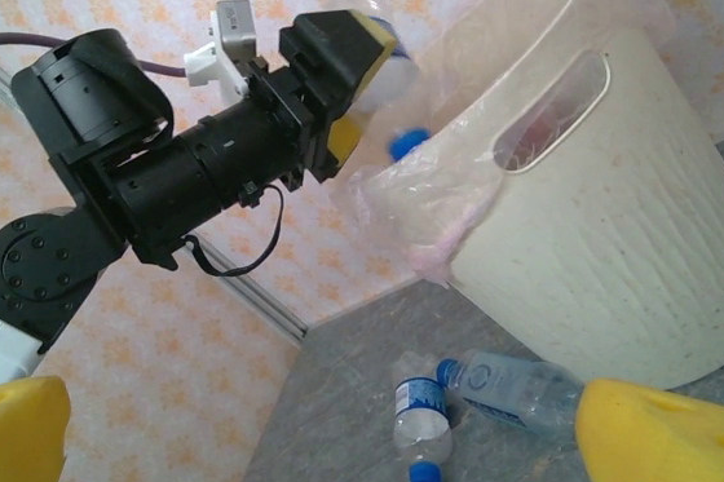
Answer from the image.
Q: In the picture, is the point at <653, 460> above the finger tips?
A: No.
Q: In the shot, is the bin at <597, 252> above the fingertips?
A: Yes.
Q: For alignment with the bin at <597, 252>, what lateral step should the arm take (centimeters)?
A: Right: 18.6 cm.
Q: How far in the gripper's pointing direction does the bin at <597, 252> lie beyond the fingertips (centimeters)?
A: ~22.6 cm.
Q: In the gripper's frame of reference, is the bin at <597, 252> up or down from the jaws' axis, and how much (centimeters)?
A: Down: 10.1 cm.
